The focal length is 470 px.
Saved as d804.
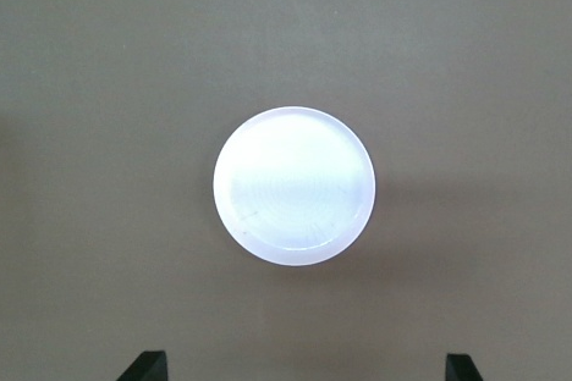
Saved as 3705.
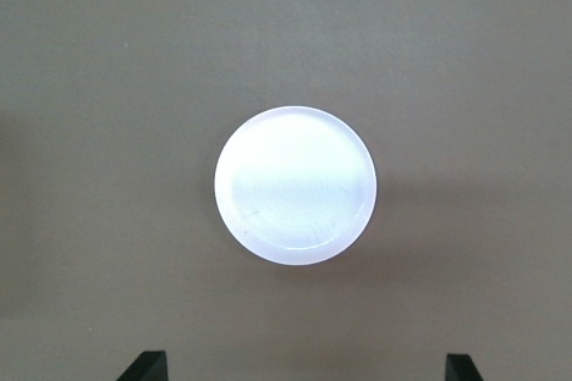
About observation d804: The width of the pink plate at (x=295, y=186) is 0.185 m.
